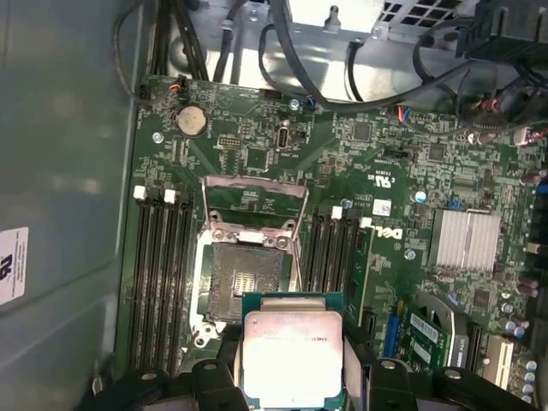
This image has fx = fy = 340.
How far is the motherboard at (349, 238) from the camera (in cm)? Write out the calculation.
Real span: about 30.2 cm
Edge pixels: (127, 225), (525, 250)
Apparent span = sqrt((525 - 127)^2 + (250 - 225)^2) = 399 px
Distance from the camera = focal length * real span / apparent span = 340 * 30.2 / 399 = 25.7 cm
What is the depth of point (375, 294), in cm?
25.7
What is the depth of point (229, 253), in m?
0.248
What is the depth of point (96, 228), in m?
0.206
